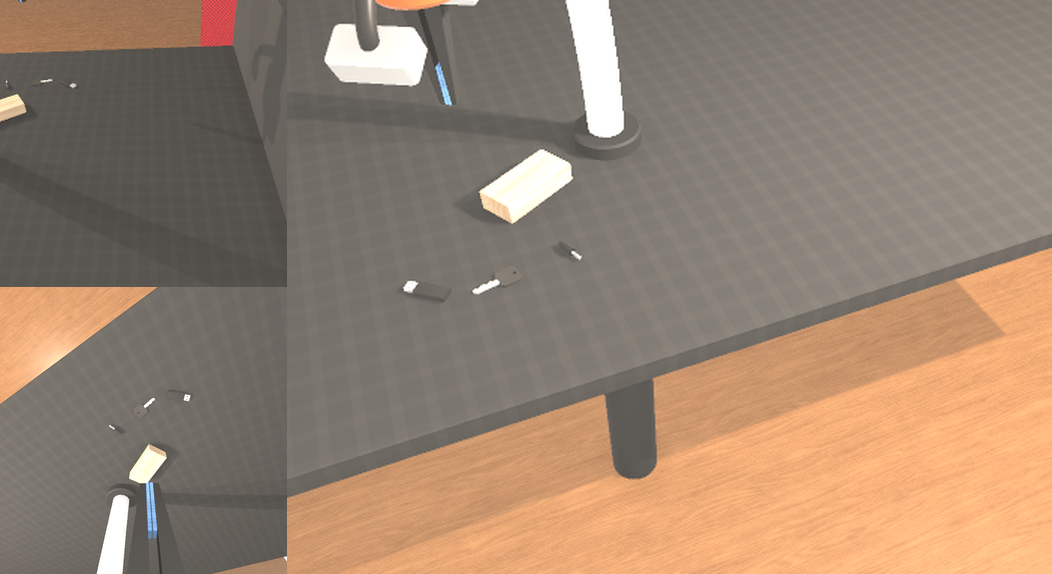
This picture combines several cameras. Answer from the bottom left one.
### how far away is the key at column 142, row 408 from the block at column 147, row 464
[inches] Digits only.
5.3

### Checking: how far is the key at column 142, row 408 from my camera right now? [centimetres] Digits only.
31.4

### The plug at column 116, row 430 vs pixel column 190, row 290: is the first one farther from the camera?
yes

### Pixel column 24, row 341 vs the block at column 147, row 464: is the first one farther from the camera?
yes

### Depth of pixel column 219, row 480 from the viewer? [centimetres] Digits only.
40.3

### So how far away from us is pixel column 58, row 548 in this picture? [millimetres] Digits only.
557

